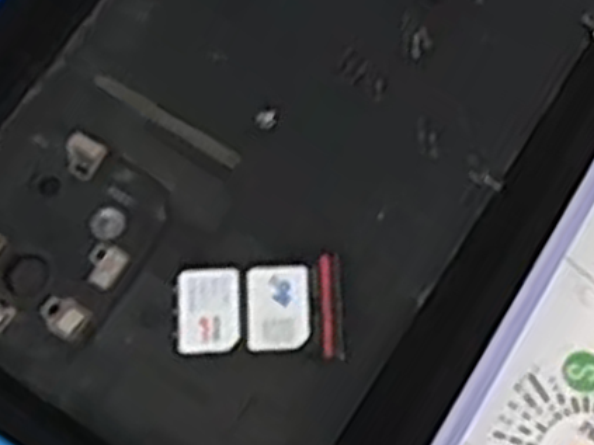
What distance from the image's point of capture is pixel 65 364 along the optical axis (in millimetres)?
165

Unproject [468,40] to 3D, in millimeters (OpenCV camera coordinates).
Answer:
(28, -29, 178)

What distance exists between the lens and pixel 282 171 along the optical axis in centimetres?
17.3

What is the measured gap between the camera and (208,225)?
171mm

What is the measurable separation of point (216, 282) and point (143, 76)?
3.7cm

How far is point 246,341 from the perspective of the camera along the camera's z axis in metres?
0.164

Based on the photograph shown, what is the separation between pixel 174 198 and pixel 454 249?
0.044 m

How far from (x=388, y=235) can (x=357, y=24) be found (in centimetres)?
3.5

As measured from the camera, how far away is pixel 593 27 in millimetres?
179

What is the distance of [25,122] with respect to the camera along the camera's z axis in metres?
0.177

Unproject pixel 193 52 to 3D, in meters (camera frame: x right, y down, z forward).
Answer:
(-0.017, -0.028, 0.180)

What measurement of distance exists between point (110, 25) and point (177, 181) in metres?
0.030

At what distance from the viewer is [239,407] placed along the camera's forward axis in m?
0.162

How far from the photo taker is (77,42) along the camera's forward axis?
0.593 ft

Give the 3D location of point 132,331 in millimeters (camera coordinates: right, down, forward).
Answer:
(-25, 16, 166)

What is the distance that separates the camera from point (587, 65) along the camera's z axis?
0.585ft
